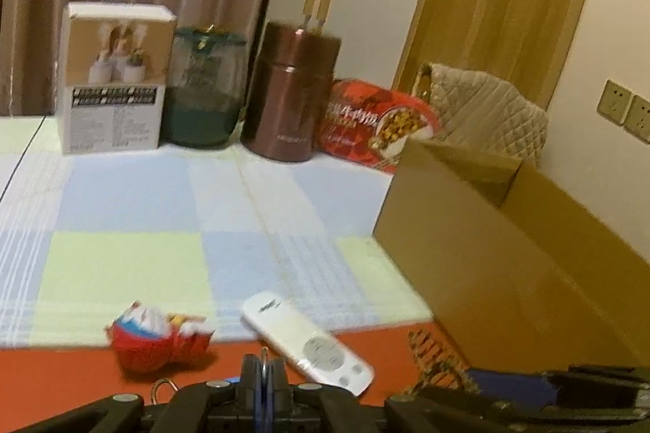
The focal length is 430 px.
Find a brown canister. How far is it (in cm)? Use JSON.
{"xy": [292, 99], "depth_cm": 55.6}
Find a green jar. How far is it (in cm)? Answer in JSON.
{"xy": [204, 89], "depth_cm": 52.8}
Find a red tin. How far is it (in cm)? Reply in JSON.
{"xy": [369, 119], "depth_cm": 63.0}
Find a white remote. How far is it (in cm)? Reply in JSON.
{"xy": [307, 349], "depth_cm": 31.2}
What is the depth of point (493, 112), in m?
0.755
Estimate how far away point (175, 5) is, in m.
1.176
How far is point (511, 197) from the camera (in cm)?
51.2
